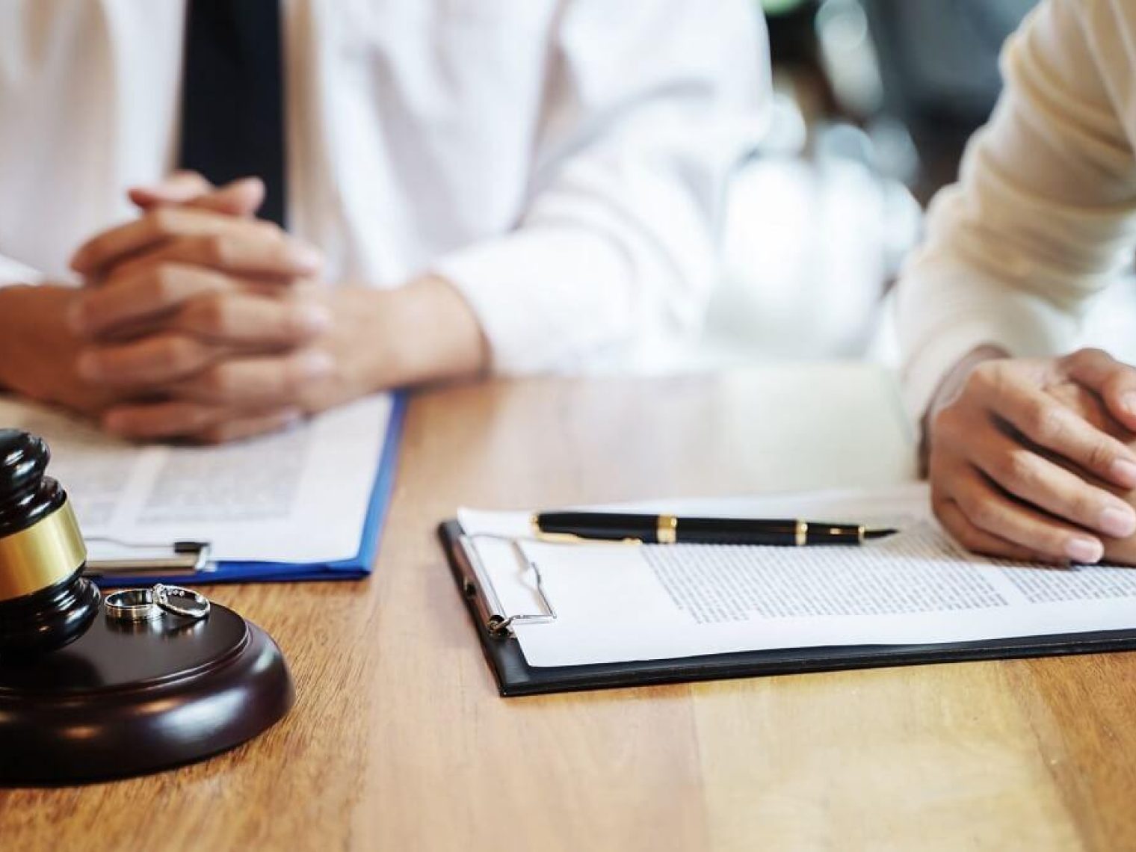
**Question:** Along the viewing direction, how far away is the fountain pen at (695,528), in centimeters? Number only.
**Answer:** 78.3

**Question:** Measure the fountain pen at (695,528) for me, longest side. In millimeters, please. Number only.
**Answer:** 140

